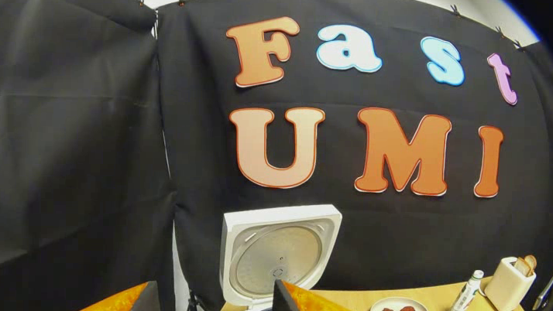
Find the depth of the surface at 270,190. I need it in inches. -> Approx. 34.7 in
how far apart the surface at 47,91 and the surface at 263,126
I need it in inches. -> Approx. 28.3 in
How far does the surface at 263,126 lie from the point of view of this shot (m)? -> Approx. 0.905 m
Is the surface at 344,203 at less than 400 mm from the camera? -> No
